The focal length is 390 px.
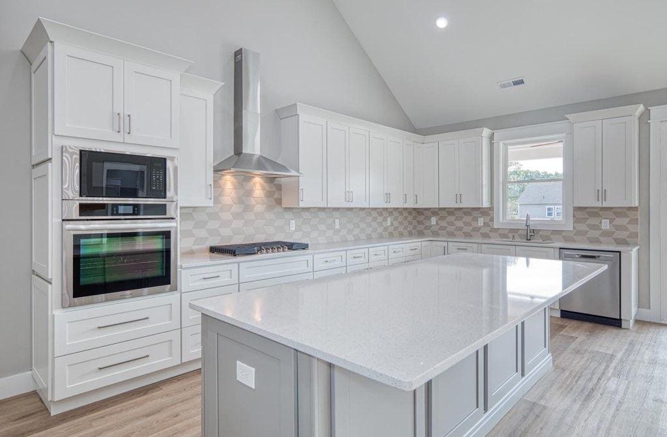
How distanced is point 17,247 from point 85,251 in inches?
27.9

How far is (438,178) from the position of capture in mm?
5988

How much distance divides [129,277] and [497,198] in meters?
4.93

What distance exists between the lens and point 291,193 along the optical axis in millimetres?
4410

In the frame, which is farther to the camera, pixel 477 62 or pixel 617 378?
pixel 477 62

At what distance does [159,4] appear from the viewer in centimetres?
351

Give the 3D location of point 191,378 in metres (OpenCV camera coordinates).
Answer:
(-1.14, 1.27, 3.10)

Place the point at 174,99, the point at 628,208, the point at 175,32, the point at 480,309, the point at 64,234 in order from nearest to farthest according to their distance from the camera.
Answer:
the point at 480,309 < the point at 64,234 < the point at 174,99 < the point at 175,32 < the point at 628,208

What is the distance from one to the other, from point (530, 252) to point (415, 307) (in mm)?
3836

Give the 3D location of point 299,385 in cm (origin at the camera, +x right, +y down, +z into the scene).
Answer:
(-11, 55, 128)

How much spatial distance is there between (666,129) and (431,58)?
284 cm

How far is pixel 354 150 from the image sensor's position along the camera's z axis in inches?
196

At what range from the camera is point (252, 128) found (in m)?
3.97

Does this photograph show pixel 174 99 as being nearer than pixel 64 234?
No

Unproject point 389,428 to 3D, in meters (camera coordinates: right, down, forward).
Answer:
(0.21, 0.81, 1.49)

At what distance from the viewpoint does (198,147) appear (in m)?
3.47

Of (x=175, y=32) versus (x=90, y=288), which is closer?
(x=90, y=288)

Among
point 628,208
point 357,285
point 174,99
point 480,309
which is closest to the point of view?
point 480,309

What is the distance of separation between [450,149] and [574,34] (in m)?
2.05

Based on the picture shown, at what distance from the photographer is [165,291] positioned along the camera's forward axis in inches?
117

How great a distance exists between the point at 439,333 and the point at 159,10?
370cm

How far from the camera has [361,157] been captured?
5094 mm

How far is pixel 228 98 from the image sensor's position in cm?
400
